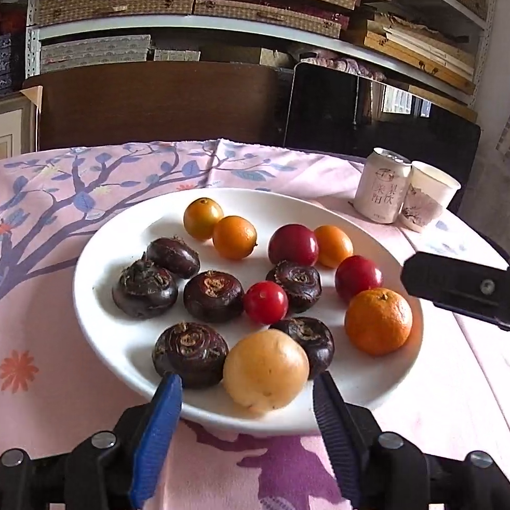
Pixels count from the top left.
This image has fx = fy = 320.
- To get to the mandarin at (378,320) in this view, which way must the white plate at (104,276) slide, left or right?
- right
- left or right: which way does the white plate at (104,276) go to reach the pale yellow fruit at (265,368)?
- right
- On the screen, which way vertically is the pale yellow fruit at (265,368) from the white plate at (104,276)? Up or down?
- down
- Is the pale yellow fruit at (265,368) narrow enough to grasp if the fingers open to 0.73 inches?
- no
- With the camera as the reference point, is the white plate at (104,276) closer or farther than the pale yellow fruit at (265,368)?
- farther
